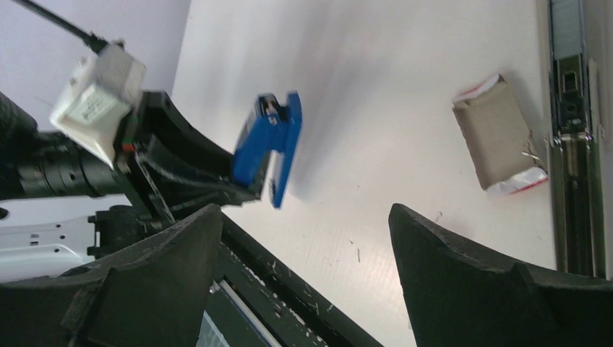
**Question:** At what distance from the camera does the spot at pixel (185, 151) appear? Give it in centimetres. Reply in plain English.
**Answer:** Close to 27.8 cm.

**Question:** Is the separation between the stapler seen at (269, 144) and the camera under 15 cm? Yes or no?
**Answer:** No

**Question:** Is the spot at pixel (285, 166) nearer the camera than the spot at pixel (112, 286), or is it the reverse? Reply in plain English.
**Answer:** The spot at pixel (112, 286) is closer to the camera.

**Question:** Quick one: depth of the spot at pixel (147, 61)? Give it in centimetres. Reply in plain English.
**Answer:** Looks like 70.9 cm.

**Question:** distance camera the spot at pixel (381, 71)
Give it in centimetres. Reply in plain English.
**Answer:** Depth: 29.9 cm.

